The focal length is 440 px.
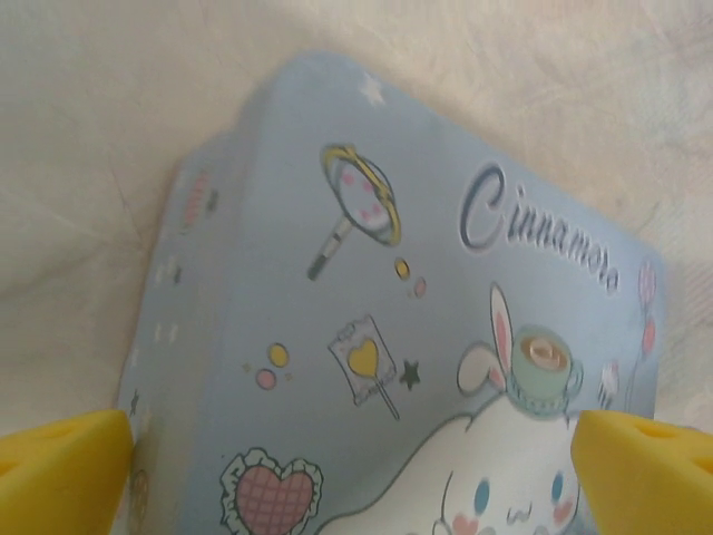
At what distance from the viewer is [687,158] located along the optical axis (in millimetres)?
403

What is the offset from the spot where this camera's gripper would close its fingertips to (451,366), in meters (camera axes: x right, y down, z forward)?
(0.022, -0.013, 0.005)

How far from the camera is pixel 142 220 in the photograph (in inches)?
5.14

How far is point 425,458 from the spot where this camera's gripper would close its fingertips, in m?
0.02

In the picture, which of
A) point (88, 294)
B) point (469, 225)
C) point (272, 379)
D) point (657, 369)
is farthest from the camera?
point (657, 369)

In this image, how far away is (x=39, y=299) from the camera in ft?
0.38

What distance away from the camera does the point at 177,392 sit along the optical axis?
0.253ft

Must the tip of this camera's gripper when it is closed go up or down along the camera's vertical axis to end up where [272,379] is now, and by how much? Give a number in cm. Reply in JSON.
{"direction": "up", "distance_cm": 1.7}

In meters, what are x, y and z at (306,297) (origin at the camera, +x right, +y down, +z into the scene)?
(-0.008, 0.005, 0.077)

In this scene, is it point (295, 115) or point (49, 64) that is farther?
point (49, 64)

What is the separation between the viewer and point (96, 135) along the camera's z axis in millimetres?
124

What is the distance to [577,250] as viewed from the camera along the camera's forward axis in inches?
5.10

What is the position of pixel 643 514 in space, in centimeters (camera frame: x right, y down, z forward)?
(4.9, 4.1, 7.3)

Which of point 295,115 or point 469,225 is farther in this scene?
point 469,225

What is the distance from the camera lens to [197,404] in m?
0.07

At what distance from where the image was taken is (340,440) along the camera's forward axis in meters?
0.08

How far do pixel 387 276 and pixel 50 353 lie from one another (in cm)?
9.5

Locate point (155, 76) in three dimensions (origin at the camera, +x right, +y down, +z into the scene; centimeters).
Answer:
(-6.0, -5.9, 13.3)

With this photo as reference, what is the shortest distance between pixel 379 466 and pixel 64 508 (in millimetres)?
55

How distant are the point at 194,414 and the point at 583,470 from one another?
3.10 inches

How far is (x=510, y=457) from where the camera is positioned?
111 millimetres

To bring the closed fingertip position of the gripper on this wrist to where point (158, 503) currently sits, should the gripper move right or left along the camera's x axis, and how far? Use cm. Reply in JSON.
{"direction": "left", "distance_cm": 3.2}

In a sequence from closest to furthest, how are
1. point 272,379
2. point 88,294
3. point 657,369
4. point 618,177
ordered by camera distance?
point 272,379
point 88,294
point 657,369
point 618,177

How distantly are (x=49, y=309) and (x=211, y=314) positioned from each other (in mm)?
73

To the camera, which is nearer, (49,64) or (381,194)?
(381,194)

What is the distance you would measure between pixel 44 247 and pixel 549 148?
0.26 metres

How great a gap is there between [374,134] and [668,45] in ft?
1.43
